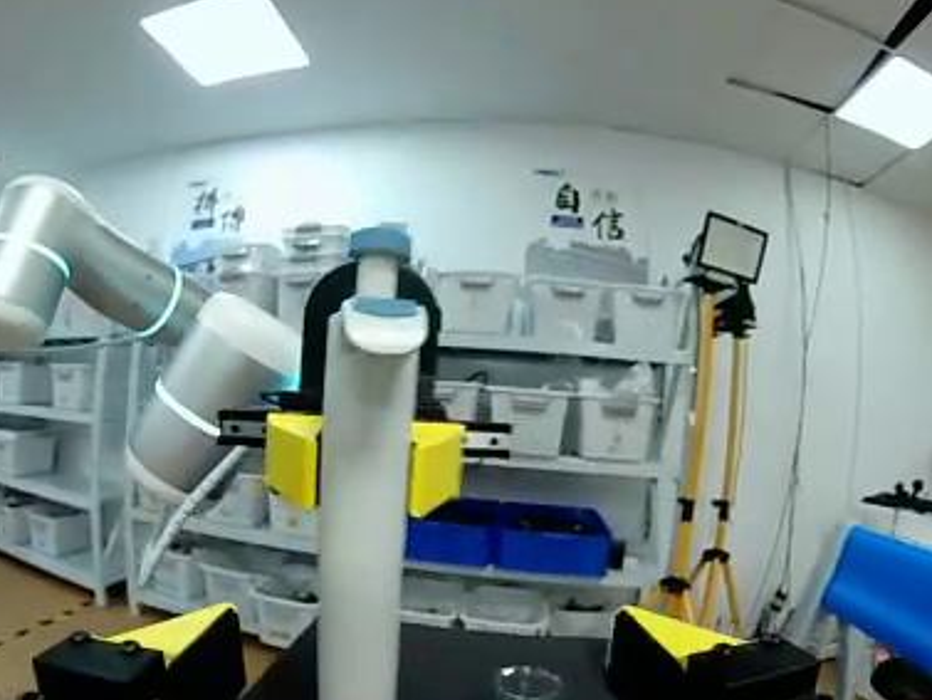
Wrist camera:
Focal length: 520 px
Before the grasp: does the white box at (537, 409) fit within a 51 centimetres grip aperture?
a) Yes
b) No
a)
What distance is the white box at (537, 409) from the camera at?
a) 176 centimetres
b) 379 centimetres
a)
